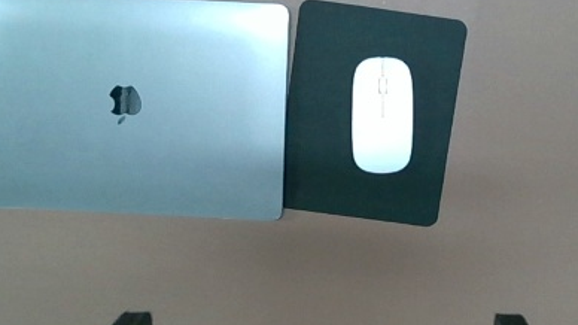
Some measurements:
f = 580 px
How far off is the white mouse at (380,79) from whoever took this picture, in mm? Close to 561 millimeters.
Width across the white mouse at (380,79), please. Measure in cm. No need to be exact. 6 centimeters wide.
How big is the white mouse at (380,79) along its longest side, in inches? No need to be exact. About 4 inches, I think.
